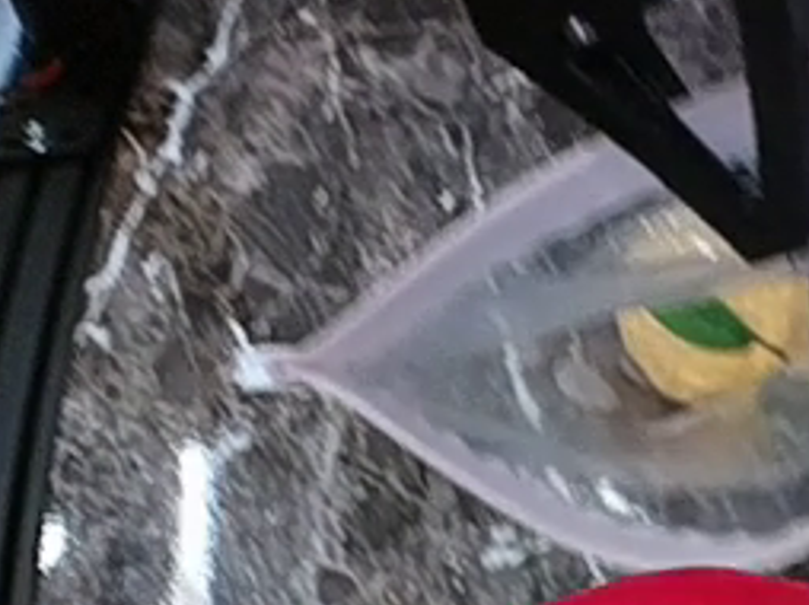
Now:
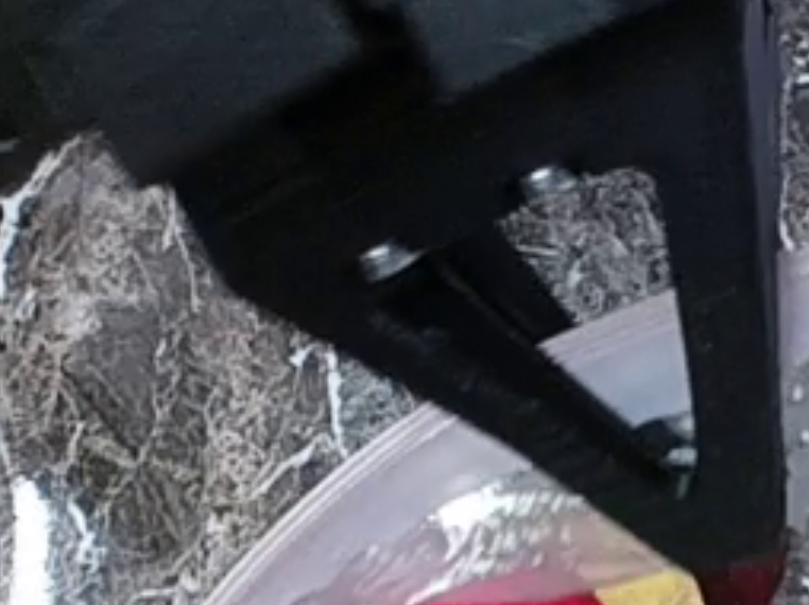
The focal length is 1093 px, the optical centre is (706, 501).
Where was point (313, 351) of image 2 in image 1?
[462, 191]
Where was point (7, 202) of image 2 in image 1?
[182, 89]
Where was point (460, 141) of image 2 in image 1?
moved
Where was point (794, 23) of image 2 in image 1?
out of view
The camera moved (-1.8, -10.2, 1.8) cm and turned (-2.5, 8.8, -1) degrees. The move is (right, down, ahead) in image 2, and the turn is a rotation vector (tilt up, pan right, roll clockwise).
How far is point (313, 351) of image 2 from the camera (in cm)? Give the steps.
Match in image 1: (462, 191)
Lens distortion: too large to triangulate
Depth by eye ~ 43.8 cm
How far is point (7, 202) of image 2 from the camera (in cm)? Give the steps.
Match in image 1: (182, 89)
Lens distortion: too large to triangulate
Depth by eye ~ 42.2 cm
